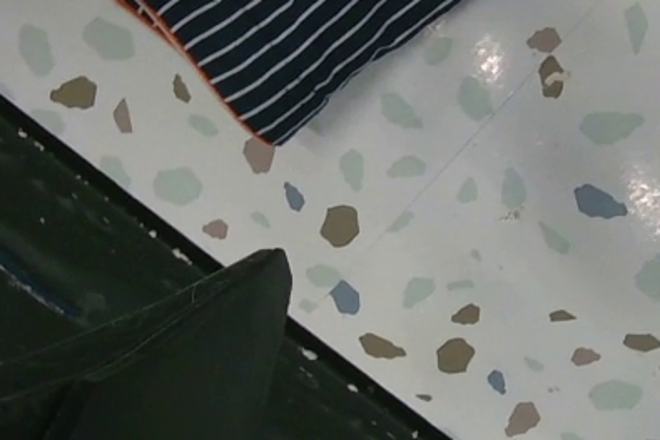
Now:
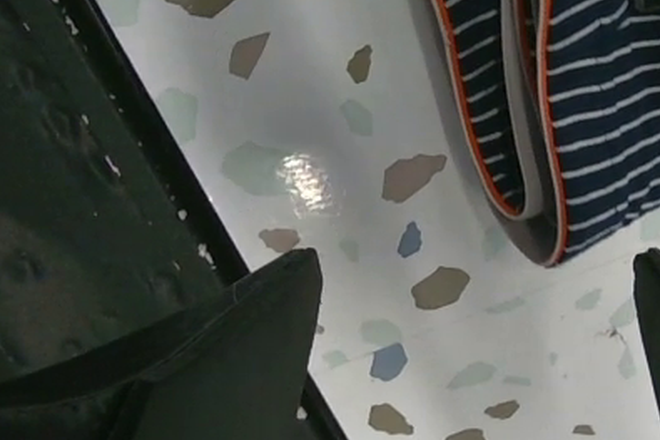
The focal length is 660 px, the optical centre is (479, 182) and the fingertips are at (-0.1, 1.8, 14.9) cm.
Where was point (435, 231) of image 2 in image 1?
[304, 183]
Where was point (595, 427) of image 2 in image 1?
[571, 310]
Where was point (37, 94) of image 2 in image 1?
[48, 191]
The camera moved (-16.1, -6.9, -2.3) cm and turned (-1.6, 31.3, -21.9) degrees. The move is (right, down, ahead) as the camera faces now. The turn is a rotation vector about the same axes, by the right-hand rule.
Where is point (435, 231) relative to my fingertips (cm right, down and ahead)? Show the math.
Match in image 1: (304, 183)
Lens distortion: small
Corrected for the turn = (304, 183) rotated by (1.6, -31.3, 21.9) degrees = (-172, -17)
Disparity in x = -172 - 435 = -607 px
Pixels from centre = -172 - 479 = -651 px
Depth = (focal length * move right - pixels from centre * move ahead) / disparity = (660 * (-16.1) - (-651) * (-2.3)) / (-607) = (-10626 - 1497.3) / (-607) = -12123.3 / (-607) = 20.0 cm
Right of the camera = (x - centre x) * depth / focal length = (435 - 479) * 20.0 / 660 = -1.3 cm
Down from the camera = (y - centre y) * depth / focal length = (231 - 182) * 20.0 / 660 = 1.5 cm
From the fingertips = (right, down, depth) - fingertips = (-1.3, 1.5, 20.0) - (-0.1, 1.8, 14.9) = (-1.2, -0.3, 5.1) cm
Would the fingertips close on that exact spot? no
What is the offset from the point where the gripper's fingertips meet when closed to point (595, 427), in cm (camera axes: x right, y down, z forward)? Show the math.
Match in image 1: (571, 310)
Lens distortion: small
Corrected for the turn = (571, 310) rotated by (1.6, -31.3, 21.9) degrees = (145, 256)
Disparity in x = 145 - 595 = -450 px
Pixels from centre = 145 - 479 = -334 px
Depth = (focal length * move right - pixels from centre * move ahead) / disparity = (660 * (-16.1) - (-334) * (-2.3)) / (-450) = (-10626 - 768.2) / (-450) = -11394.2 / (-450) = 25.3 cm
Right of the camera = (x - centre x) * depth / focal length = (595 - 479) * 25.3 / 660 = 4.4 cm
Down from the camera = (y - centre y) * depth / focal length = (427 - 182) * 25.3 / 660 = 9.4 cm
From the fingertips = (right, down, depth) - fingertips = (4.4, 9.4, 25.3) - (-0.1, 1.8, 14.9) = (4.5, 7.6, 10.4) cm
Would the fingertips close on that exact spot? no
